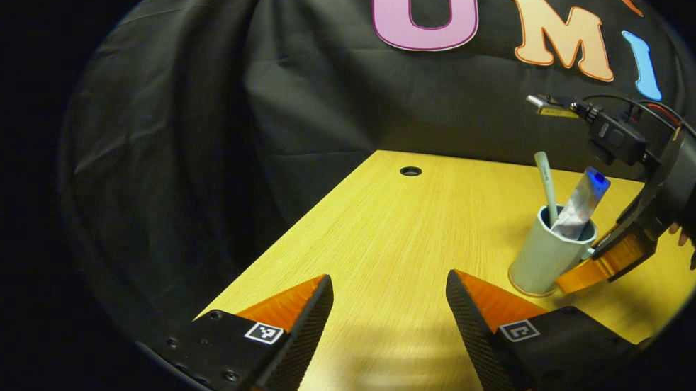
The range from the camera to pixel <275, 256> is 12.1 in.
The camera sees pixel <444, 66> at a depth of 17.1 in.
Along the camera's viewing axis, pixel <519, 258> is 8.1 in out.
